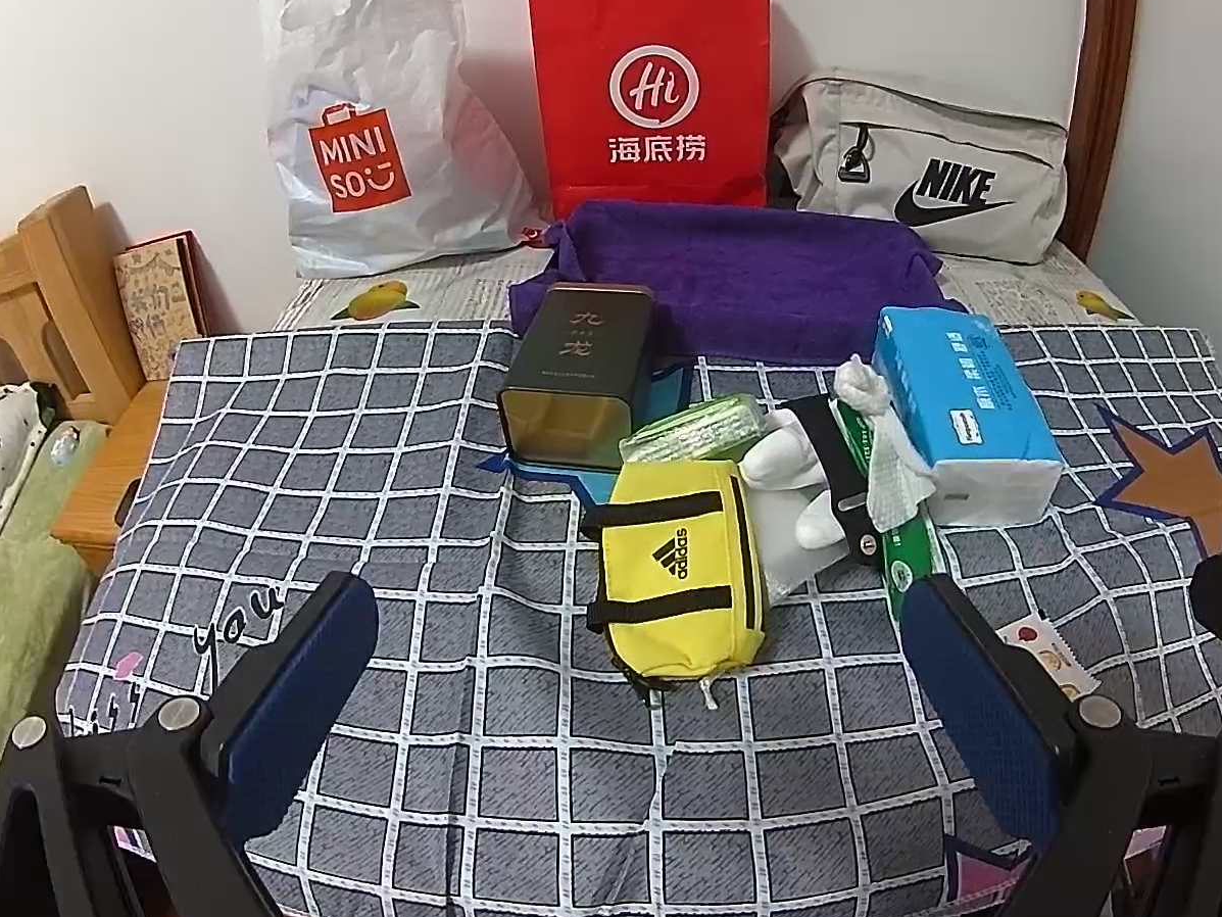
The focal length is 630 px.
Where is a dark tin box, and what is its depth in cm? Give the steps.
Pixel: (577, 371)
Edges: (510, 367), (645, 383)
Apparent span = √((645 − 510)² + (383 − 367)²) = 136 px
Actual span ≈ 8.1 cm
Distance = focal length × actual span / apparent span = 630 × 8.1 / 136 = 37.5 cm
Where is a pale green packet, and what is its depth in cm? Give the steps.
Pixel: (694, 432)
Edges: (624, 441), (766, 424)
Apparent span = √((766 − 624)² + (441 − 424)²) = 143 px
Actual span ≈ 7.5 cm
Distance = focal length × actual span / apparent span = 630 × 7.5 / 143 = 33.0 cm
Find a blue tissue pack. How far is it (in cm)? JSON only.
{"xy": [962, 406], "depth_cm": 33.2}
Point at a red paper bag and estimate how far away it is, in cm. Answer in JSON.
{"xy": [648, 87], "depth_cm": 55.0}
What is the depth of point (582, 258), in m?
0.566
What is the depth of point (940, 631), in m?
0.090
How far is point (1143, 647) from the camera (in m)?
0.244
